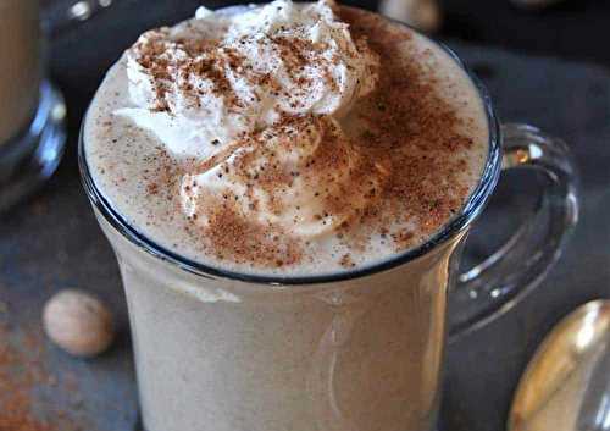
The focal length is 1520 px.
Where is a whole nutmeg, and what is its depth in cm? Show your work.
Pixel: (78, 322)
Endpoints: (46, 302), (109, 344)
Size in the image = √((109 − 46)² + (344 − 302)²) = 76 px
Physical size ≈ 1.9 cm
Depth = focal length × physical size / size in the image = 1520 × 1.9 / 76 = 38.0 cm
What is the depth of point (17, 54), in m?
0.430
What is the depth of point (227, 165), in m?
0.280
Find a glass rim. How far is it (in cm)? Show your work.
Pixel: (331, 277)
Endpoints: (129, 241), (499, 171)
Size in the image = √((499 − 129)² + (241 − 171)²) = 377 px
Physical size ≈ 7.0 cm
Depth = focal length × physical size / size in the image = 1520 × 7.0 / 377 = 28.2 cm
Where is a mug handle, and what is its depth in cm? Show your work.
Pixel: (527, 241)
Endpoints: (452, 341), (561, 141)
Size in the image = √((561 − 452)² + (341 − 141)²) = 228 px
Physical size ≈ 5.3 cm
Depth = focal length × physical size / size in the image = 1520 × 5.3 / 228 = 35.3 cm
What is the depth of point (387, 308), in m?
0.290
